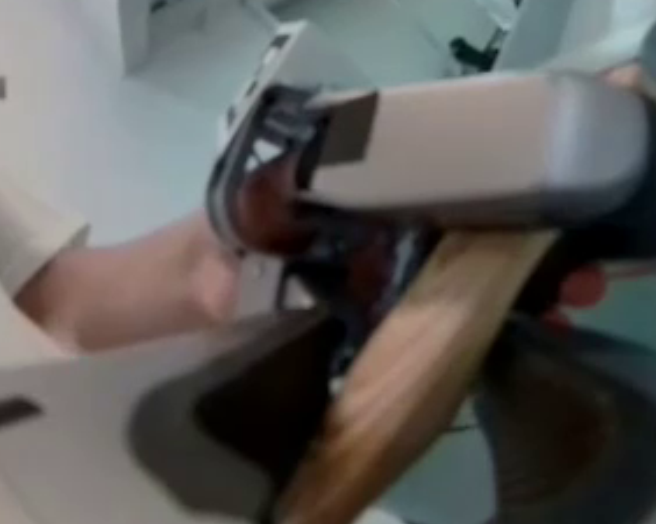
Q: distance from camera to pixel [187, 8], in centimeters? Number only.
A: 210
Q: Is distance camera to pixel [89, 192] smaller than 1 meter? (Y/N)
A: N
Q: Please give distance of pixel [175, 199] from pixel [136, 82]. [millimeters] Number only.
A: 843
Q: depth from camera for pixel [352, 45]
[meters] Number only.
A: 2.97
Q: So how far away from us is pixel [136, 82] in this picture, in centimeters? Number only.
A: 207
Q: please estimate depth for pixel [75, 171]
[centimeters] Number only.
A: 196
